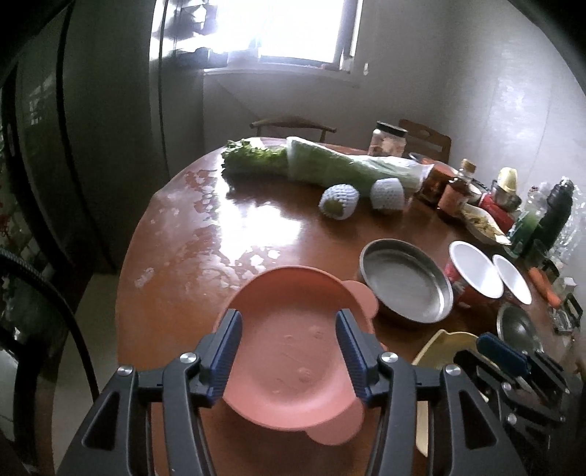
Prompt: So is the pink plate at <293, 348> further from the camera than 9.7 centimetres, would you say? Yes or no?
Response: Yes

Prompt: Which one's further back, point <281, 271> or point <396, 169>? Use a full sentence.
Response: Of the pair point <281, 271> and point <396, 169>, the one farther out is point <396, 169>.

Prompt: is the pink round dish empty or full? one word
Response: Empty

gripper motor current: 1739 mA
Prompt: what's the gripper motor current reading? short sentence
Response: The gripper motor current is 1739 mA.

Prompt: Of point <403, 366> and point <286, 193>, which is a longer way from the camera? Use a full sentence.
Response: Of the pair point <403, 366> and point <286, 193>, the one farther out is point <286, 193>.

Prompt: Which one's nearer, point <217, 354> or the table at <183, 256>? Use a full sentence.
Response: Of point <217, 354> and the table at <183, 256>, the camera is closer to point <217, 354>.

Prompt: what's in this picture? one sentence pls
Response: Black gripper fingers reach over a shiny brown table holding a pink round dish, a grey bowl, red and white bowls, leafy greens and assorted bottles, with a bright window behind.

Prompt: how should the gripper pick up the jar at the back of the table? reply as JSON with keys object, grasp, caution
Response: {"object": "jar", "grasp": "close around the sides of the body and keep it upright", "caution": "use gentle force and don't lift by the lid"}

